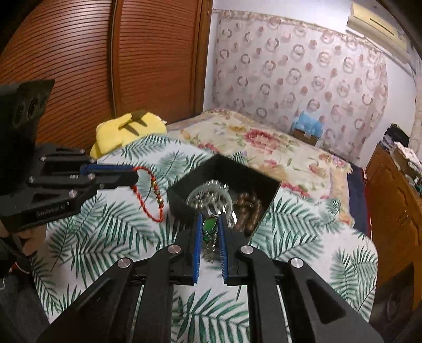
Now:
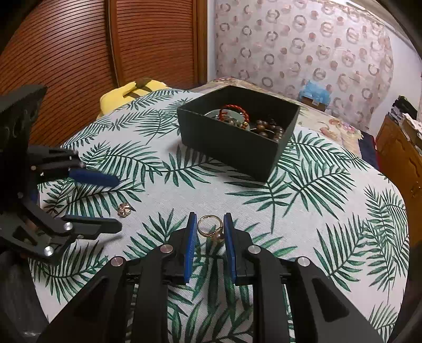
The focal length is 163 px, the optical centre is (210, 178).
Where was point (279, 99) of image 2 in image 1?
[262, 174]
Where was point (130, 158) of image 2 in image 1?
[126, 222]
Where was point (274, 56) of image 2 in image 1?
[270, 86]
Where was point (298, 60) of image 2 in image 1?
[294, 91]
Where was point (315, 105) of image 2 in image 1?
[307, 137]
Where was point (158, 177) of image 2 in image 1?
[150, 247]
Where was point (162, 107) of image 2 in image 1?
[155, 161]
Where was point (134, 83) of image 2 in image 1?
[130, 115]
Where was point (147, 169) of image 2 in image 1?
[140, 237]
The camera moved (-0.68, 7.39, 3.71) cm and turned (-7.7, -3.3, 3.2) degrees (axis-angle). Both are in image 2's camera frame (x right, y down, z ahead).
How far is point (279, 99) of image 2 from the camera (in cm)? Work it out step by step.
Same point in image 1: (262, 174)
Lens distortion: too large to triangulate
Estimated depth ≈ 21.0 cm
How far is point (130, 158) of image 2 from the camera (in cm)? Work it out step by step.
Same point in image 1: (126, 222)
Lens distortion: too large to triangulate
Estimated depth ≈ 20.9 cm
